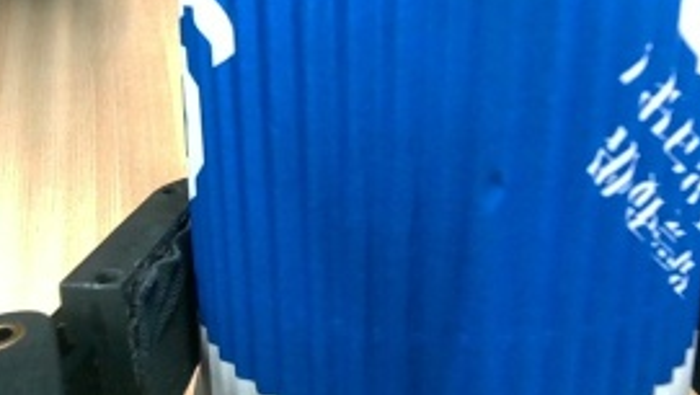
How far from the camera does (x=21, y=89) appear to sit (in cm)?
27.8

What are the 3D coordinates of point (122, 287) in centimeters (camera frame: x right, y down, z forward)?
(-2.6, 1.0, 6.7)

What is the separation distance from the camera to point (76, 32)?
301mm

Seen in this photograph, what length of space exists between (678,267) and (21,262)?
0.768ft

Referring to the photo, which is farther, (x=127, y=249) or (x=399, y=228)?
(x=127, y=249)

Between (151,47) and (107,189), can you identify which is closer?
(107,189)

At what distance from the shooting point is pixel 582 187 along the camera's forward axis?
5.2 cm

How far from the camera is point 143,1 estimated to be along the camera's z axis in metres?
0.317

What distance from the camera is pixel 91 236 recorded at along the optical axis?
0.765ft

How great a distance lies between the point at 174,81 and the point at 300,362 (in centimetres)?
24.9

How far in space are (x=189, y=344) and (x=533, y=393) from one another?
0.159 ft

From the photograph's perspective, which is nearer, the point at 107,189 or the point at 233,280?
the point at 233,280

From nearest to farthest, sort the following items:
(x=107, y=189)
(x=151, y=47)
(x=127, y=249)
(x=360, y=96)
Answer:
(x=360, y=96) → (x=127, y=249) → (x=107, y=189) → (x=151, y=47)

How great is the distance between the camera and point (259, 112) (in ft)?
0.181

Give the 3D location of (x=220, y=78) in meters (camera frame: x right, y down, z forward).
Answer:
(-0.013, -0.012, 0.058)

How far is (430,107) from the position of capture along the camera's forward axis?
4.9 centimetres

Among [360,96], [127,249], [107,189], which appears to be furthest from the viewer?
[107,189]

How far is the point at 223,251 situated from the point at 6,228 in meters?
0.210

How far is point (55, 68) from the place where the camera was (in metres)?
0.286

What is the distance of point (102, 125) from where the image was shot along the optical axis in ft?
0.872

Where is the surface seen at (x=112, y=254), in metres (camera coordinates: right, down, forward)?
(-0.030, 0.007, 0.073)
